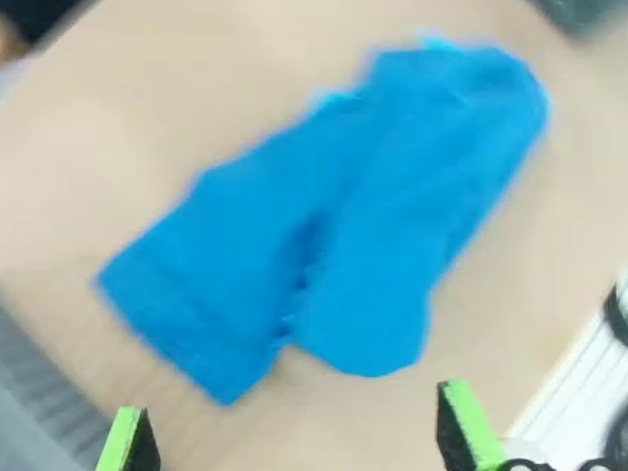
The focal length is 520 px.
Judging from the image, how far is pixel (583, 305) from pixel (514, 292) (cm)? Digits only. 8.4
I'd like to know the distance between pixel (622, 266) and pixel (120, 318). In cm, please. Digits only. 49.9
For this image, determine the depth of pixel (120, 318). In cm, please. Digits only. 42.9
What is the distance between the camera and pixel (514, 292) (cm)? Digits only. 46.8
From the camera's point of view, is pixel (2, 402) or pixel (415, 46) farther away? pixel (415, 46)
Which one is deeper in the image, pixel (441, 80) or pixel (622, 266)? pixel (622, 266)
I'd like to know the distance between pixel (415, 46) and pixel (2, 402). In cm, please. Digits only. 52.0
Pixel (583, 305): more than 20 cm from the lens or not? Yes.
